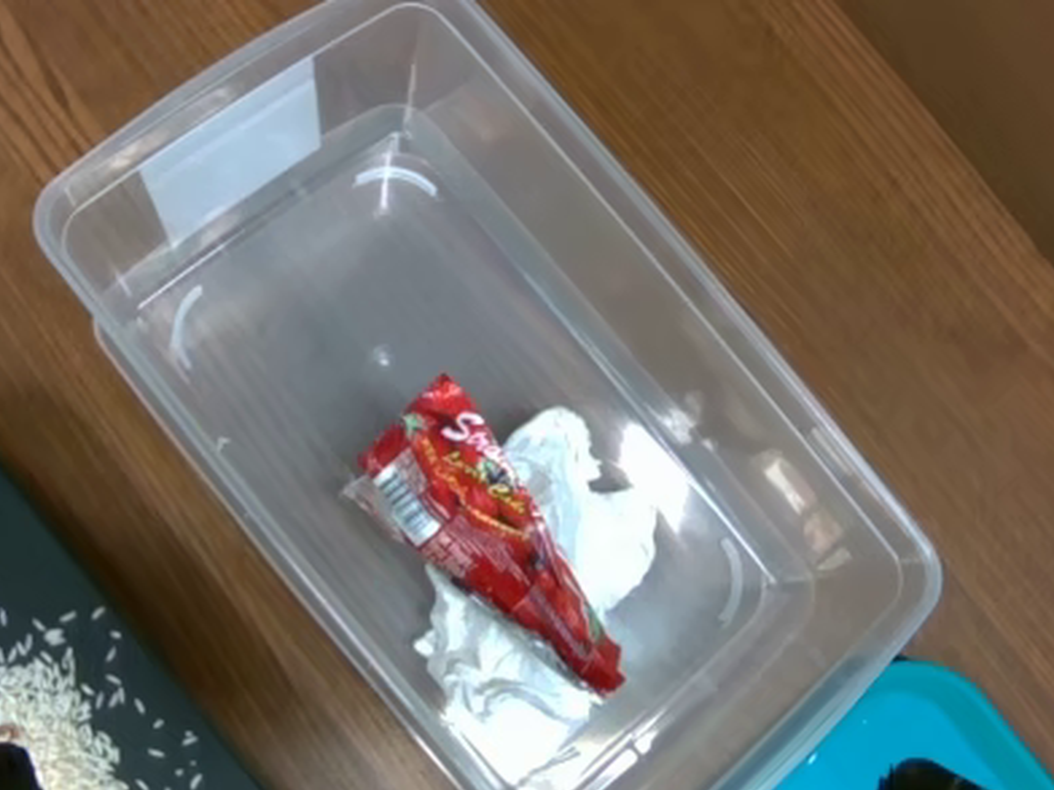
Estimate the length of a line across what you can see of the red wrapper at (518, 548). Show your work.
True span ≈ 11.4 cm
Edges: (391, 427), (604, 629)
Span in the image = √((604 - 391)² + (629 - 427)²) = 294 px
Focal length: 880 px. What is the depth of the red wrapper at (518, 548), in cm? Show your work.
Depth = focal length × true span / span in the image = 880 × 11.4 / 294 = 34.1 cm
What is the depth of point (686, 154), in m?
0.456
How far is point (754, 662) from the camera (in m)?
0.408
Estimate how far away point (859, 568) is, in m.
0.355
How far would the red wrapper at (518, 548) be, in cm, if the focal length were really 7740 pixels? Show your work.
Depth = focal length × true span / span in the image = 7740 × 11.4 / 294 = 300.1 cm
